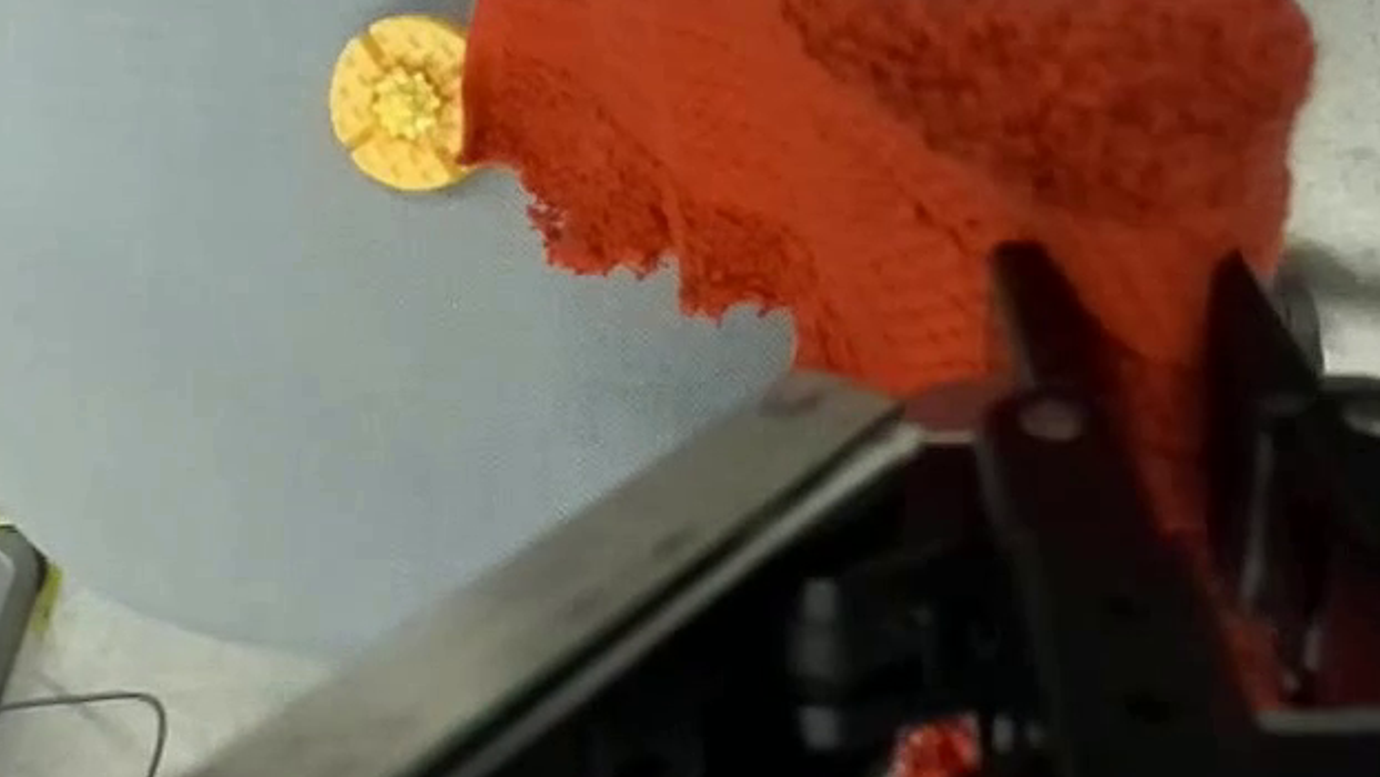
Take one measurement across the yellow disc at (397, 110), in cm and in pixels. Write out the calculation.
Real span ≈ 7.0 cm
Edge pixels: (396, 16), (399, 187)
Apparent span = √((399 - 396)² + (187 - 16)²) = 171 px
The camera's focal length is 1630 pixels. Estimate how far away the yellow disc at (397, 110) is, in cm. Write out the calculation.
Distance = focal length × real span / apparent span = 1630 × 7.0 / 171 = 66.7 cm
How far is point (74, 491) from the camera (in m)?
0.748
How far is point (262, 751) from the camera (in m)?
0.088
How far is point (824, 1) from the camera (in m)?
0.176
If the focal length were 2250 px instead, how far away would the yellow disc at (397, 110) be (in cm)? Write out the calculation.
Distance = focal length × real span / apparent span = 2250 × 7.0 / 171 = 92.1 cm
